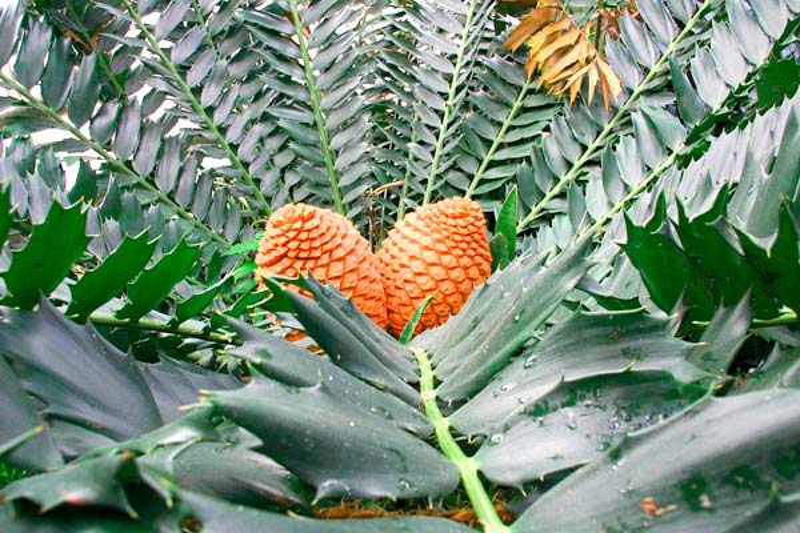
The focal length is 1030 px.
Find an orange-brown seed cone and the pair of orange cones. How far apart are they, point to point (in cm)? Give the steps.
Orange-brown seed cone: at (434, 261), depth ~ 196.5 cm
Pair of orange cones: at (394, 267), depth ~ 199.9 cm
Offset across the image ~ 7.8 cm
Depth offset = 199.9 - 196.5 = 3.4 cm
Distance = sqrt(offset across the image**2 + depth offset**2) = sqrt(7.8**2 + 3.4**2) = 8.5 cm
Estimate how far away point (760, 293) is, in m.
1.315
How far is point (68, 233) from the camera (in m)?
1.327
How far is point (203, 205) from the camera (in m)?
2.305
